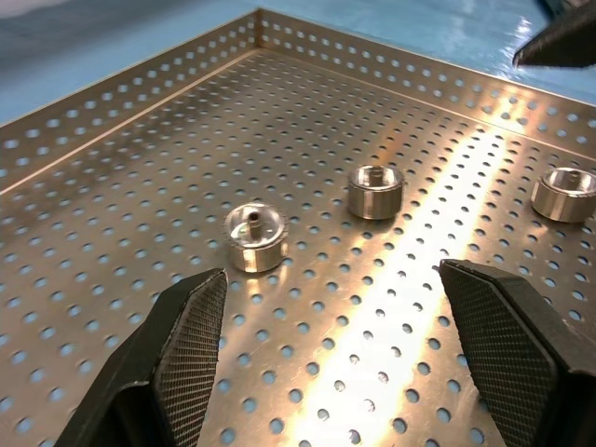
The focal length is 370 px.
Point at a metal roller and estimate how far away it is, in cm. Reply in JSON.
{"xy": [563, 196], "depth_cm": 23.0}
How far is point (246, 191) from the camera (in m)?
0.26
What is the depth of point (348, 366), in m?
0.18
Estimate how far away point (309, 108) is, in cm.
33.1
